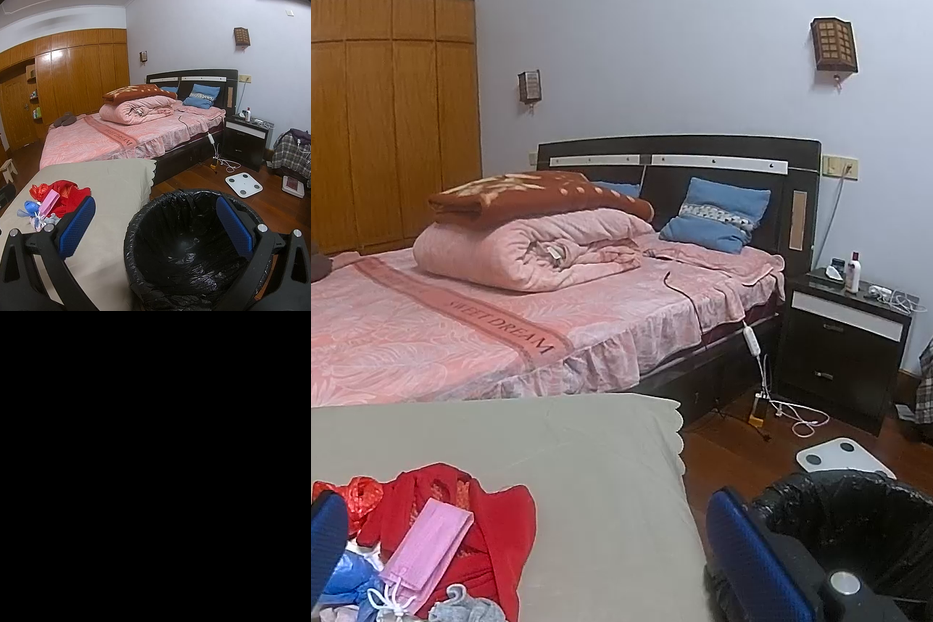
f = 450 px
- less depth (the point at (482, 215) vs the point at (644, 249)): The point at (482, 215)
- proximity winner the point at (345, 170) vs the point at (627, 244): The point at (627, 244)
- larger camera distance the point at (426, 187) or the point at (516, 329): The point at (426, 187)
